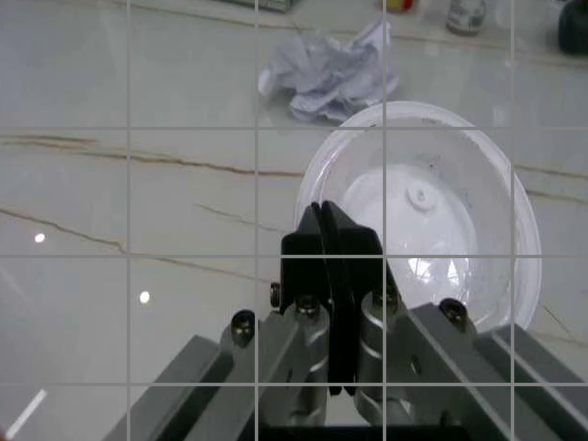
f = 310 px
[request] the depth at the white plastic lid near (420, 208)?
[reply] 15.5 cm
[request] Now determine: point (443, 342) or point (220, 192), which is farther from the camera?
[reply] point (220, 192)
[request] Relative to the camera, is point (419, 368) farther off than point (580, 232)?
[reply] no
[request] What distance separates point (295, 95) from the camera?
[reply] 36.6 cm
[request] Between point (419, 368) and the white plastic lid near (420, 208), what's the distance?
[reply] 9.2 cm
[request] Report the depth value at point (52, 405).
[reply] 19.0 cm
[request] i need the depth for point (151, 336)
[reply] 21.3 cm
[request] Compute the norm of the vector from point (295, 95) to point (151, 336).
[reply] 25.2 cm
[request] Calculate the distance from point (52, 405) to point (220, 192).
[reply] 16.9 cm
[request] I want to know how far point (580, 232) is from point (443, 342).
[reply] 28.6 cm
